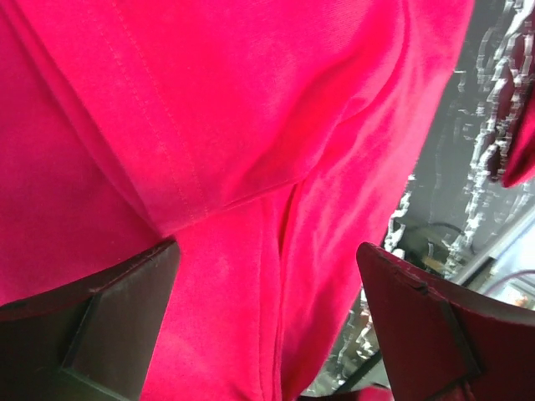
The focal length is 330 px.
Find: distance between gripper tips and the red cloth at pixel x=253, y=131.
(a) 2.0 in (b) 0.7 in (c) 1.2 in
=> (a) 2.0 in
